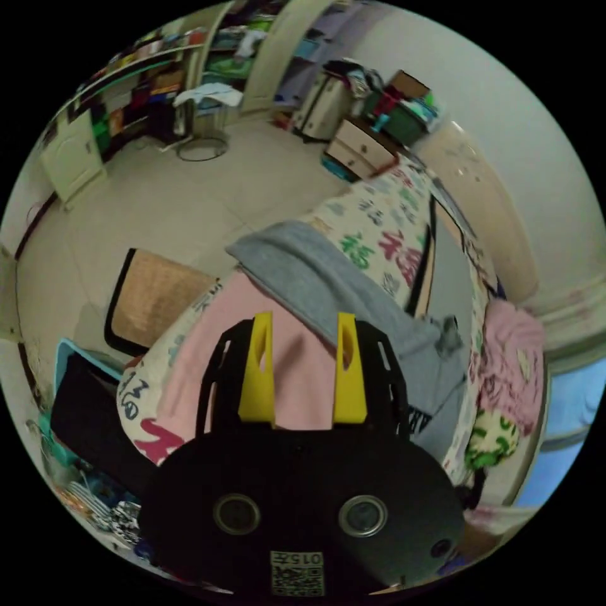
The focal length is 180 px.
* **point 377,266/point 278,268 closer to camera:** point 278,268
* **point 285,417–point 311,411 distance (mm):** 52
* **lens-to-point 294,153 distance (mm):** 1466
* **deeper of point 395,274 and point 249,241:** point 395,274
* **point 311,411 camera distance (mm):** 317
